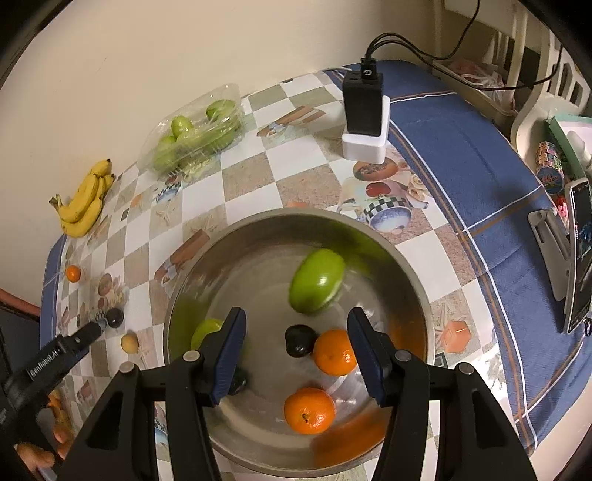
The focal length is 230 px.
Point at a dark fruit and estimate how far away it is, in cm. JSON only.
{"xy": [300, 338], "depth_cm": 16.7}
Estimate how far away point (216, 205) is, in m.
0.264
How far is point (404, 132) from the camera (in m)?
0.238
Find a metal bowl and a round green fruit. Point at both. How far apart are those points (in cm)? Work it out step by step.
Metal bowl: at (245, 268), depth ≈ 22.0 cm
Round green fruit: at (317, 279), depth ≈ 17.0 cm
Offset in the image plane ≈ 6.6 cm
Depth offset = 22.0 - 17.0 = 5.0 cm
Distance = sqrt(offset in the image plane^2 + depth offset^2) = sqrt(6.6^2 + 5.0^2) = 8.3 cm
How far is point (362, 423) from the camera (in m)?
0.142
